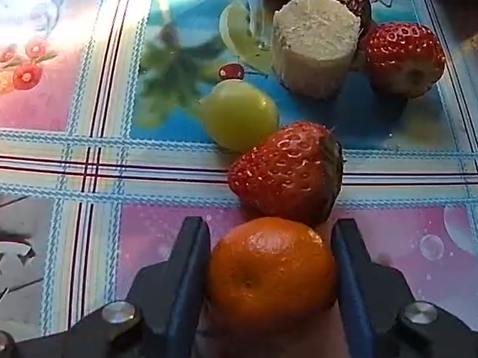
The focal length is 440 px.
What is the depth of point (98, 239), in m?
0.12
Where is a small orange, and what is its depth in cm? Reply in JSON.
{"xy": [268, 276], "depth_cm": 9.5}
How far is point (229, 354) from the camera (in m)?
0.11
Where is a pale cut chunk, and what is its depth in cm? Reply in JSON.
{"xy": [316, 45], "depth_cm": 14.6}
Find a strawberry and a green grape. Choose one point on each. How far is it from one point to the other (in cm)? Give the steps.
Strawberry: at (285, 170), depth ≈ 11.3 cm
Green grape: at (239, 112), depth ≈ 13.1 cm
Gap across the image ≈ 2.0 cm
Depth gap = 13.1 - 11.3 = 1.8 cm
Straight-line distance = sqrt(gap across the image^2 + depth gap^2) = sqrt(2.0^2 + 1.8^2) = 2.7 cm
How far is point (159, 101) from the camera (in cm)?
14.7
